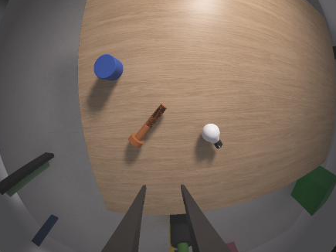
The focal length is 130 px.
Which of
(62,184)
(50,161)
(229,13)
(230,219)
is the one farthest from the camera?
(230,219)

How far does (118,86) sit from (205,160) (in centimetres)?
25.1

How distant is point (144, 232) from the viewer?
5.302ft

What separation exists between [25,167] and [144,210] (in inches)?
63.38

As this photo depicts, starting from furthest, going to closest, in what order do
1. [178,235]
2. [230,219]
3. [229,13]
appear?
[230,219] → [178,235] → [229,13]

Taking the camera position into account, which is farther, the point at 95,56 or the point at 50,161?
the point at 50,161

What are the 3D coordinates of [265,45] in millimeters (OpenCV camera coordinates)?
(249, -198, 224)

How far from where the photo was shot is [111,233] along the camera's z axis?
165.4 centimetres

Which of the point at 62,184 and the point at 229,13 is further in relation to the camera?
the point at 62,184

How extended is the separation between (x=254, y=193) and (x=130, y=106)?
456 mm

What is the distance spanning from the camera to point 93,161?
286mm

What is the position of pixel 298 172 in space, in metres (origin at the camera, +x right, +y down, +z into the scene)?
(0.547, 0.203, 0.332)

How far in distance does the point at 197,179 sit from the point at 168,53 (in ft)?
0.968

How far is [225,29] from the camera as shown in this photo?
21.8 centimetres

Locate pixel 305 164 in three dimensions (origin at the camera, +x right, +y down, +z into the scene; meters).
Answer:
(0.590, 0.173, 0.325)

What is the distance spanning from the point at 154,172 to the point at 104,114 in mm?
173

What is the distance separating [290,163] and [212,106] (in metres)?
0.396

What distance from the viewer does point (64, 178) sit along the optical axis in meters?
1.351

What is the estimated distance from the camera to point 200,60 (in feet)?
0.776

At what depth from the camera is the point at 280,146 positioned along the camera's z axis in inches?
11.51

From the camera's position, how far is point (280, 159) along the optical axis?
30.4cm

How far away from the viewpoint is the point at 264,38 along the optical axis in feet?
0.718

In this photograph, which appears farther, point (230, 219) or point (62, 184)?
point (230, 219)
